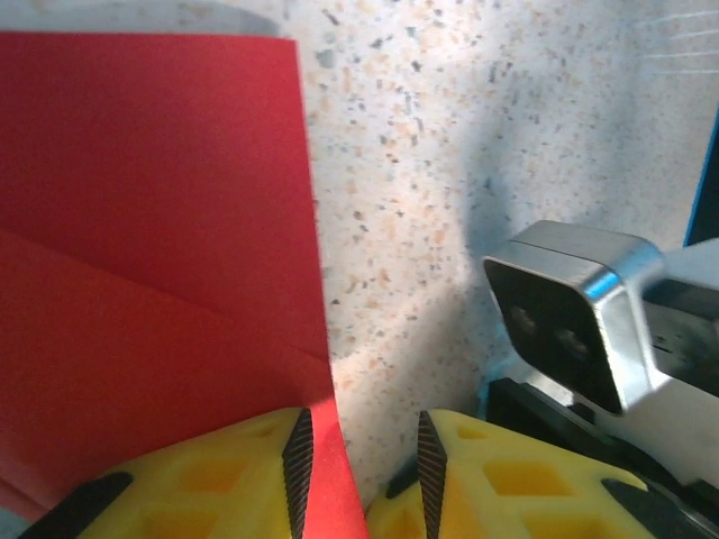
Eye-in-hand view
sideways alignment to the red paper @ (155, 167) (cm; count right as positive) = -3
